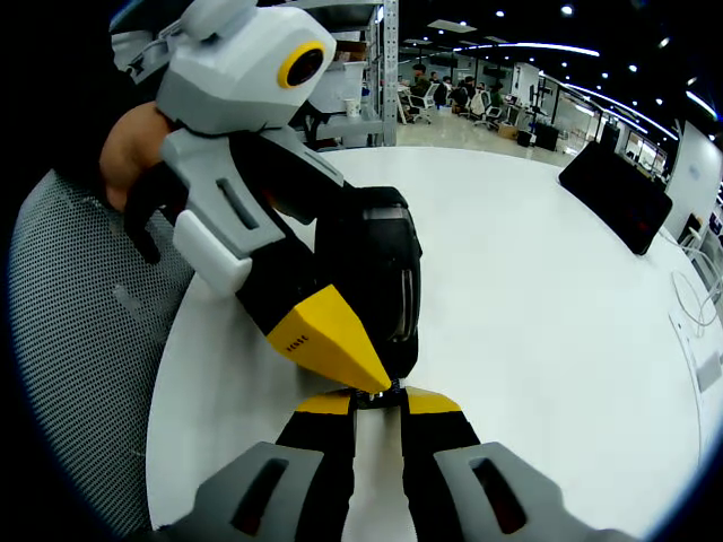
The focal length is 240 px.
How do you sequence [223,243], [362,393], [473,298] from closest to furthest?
[223,243] < [362,393] < [473,298]

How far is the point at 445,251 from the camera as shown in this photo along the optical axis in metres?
0.20

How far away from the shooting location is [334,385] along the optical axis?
0.421ft

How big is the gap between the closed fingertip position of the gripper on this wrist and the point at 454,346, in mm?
55

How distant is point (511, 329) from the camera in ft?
0.48

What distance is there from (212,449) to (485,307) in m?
0.21

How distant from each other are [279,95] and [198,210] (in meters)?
0.07

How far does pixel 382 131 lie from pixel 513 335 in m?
0.89

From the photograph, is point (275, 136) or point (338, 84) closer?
point (275, 136)

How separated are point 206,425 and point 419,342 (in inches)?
5.94

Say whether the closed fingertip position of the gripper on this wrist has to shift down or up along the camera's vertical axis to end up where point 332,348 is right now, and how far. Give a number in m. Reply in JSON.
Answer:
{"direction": "up", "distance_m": 0.038}

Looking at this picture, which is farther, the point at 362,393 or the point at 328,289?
the point at 362,393

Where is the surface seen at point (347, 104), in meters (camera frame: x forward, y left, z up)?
(0.847, 0.106, 0.760)

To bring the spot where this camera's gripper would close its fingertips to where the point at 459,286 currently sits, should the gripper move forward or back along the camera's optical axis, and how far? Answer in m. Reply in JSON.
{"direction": "forward", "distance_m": 0.050}

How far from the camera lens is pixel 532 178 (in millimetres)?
336

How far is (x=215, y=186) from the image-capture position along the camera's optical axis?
7.0 cm

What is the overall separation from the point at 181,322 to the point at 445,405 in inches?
8.13

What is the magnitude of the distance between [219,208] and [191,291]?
0.538 feet

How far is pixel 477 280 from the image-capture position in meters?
0.18

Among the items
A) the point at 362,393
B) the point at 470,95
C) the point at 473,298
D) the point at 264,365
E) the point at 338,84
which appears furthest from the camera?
the point at 470,95

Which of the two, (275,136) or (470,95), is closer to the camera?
(275,136)

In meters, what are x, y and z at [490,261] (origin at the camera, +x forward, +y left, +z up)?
(0.193, -0.105, 0.015)

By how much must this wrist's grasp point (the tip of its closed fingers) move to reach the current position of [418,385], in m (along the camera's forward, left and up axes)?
(0.001, -0.023, 0.000)

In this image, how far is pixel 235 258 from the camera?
68mm

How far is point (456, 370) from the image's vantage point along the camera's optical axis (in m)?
0.13

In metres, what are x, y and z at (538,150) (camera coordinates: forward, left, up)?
(3.020, -2.935, 2.241)

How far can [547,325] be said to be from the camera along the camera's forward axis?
146mm
